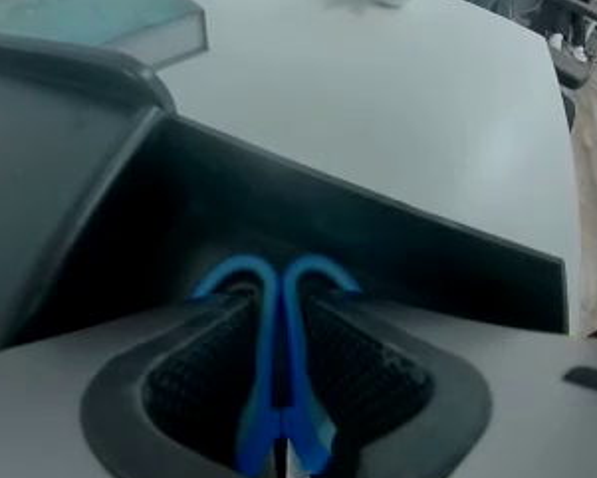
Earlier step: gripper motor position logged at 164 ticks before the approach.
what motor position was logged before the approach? It was logged at 164 ticks.
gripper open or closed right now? It looks closed, with the two blue-edged fingers touching.
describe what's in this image A wrist-view shot shows a gripper with blue-edged fingers in front of a dark, box-like object on a white table, with a pale teal block-shaped item at the top left.
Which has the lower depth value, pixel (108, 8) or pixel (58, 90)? pixel (58, 90)
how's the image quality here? The image is soft and a bit blurry, with a cool tint and deep shadows in the dark areas.
